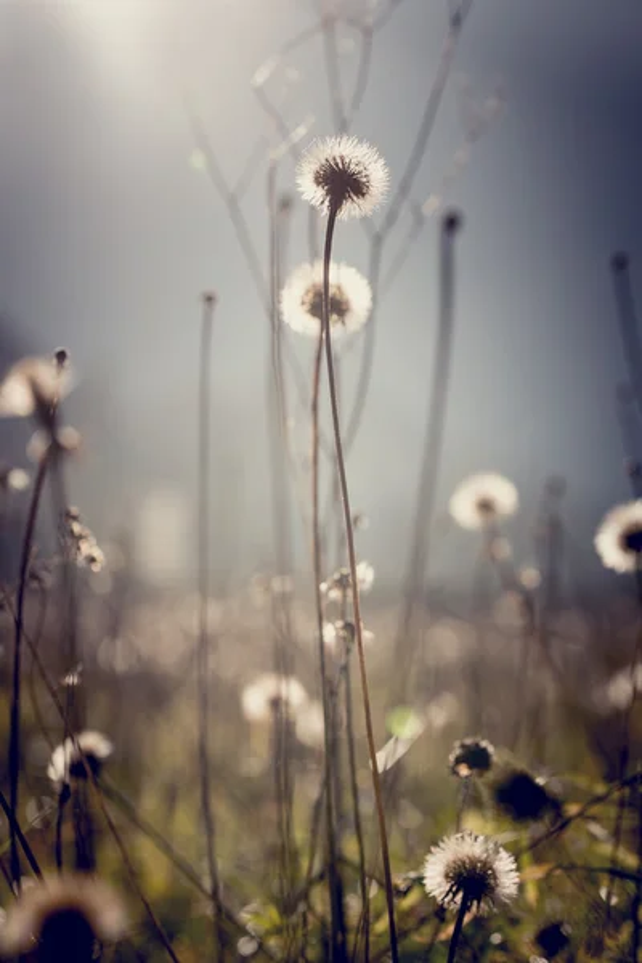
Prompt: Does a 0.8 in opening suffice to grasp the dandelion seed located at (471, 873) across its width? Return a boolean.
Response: False

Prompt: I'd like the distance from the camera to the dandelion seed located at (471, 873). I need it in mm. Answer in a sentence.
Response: The dandelion seed located at (471, 873) sits 373 mm from the camera.

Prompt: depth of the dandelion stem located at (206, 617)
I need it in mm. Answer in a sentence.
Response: Looking through the camera, the dandelion stem located at (206, 617) is about 502 mm away.

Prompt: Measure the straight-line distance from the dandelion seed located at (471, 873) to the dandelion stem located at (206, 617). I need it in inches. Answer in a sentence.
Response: The segment joining the dandelion seed located at (471, 873) and the dandelion stem located at (206, 617) has a length of 7.1 in.

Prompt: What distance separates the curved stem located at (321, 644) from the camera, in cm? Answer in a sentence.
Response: Relative to the camera, the curved stem located at (321, 644) sits at a depth of 36.8 cm.

